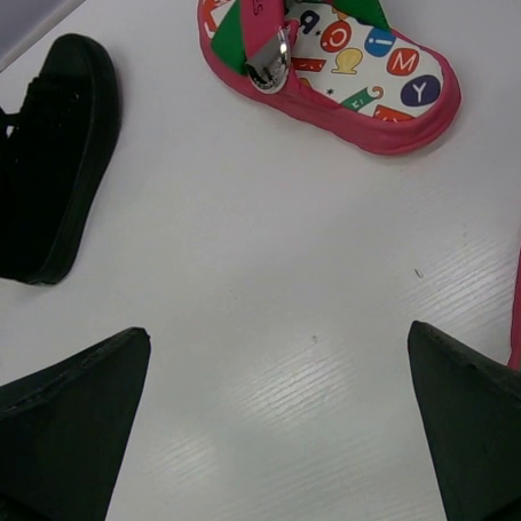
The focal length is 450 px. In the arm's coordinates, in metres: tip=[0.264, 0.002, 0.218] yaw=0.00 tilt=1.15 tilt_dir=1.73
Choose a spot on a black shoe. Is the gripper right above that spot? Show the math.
Black shoe: at (53, 147)
Spot straight below the gripper: (381, 363)
Error right in the picture ≈ -0.278 m
Error up in the picture ≈ 0.202 m
Picture right, in the arm's axes = (cos(yaw), sin(yaw)) = (cos(0.00), sin(0.00)) = (1.000, 0.000)
Picture up, in the arm's axes = (-sin(yaw), cos(yaw)) = (0.000, 1.000)
Move = error right × picture right + error up × picture up = -0.278 × (1.000, 0.000) + 0.202 × (0.000, 1.000) = (-0.278, 0.202) m
Target = tip + move = (0.264, 0.002) + (-0.278, 0.202) = (-0.014, 0.204) m
Distance to move = √((-0.278)² + 0.202²) = 0.344 m
Lined up (within 0.02 m)? 0.344 ≥ 0.02, so no
